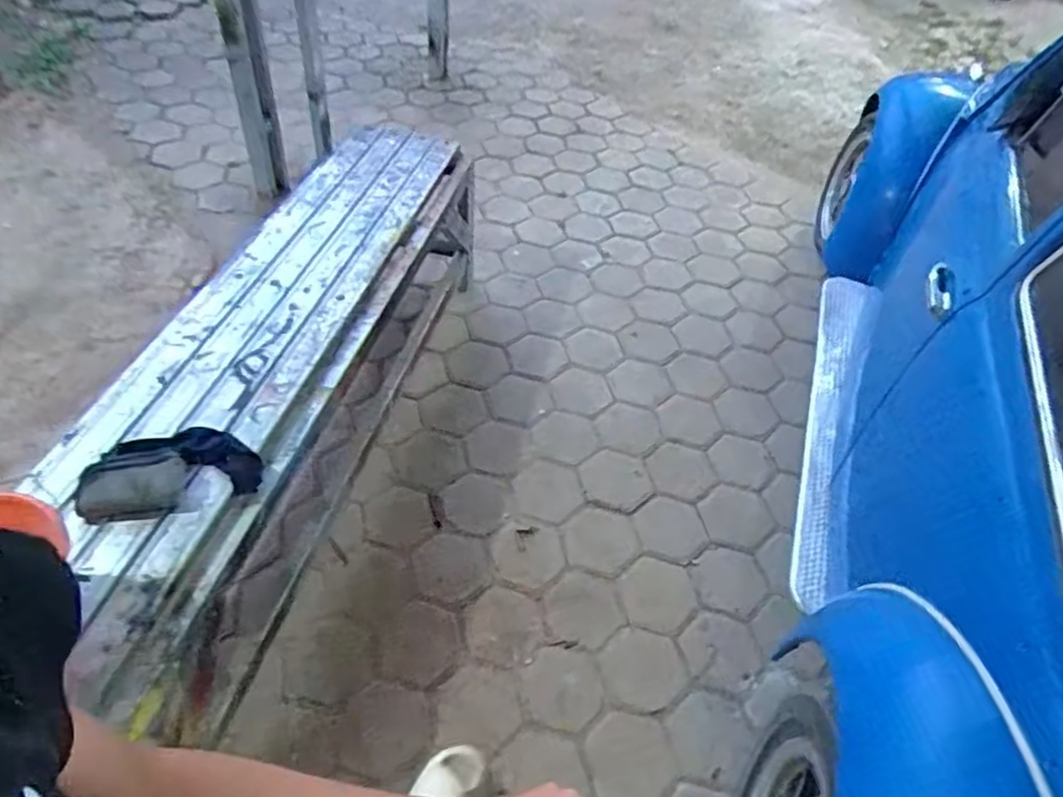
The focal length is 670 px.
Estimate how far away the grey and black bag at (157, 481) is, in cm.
117.6
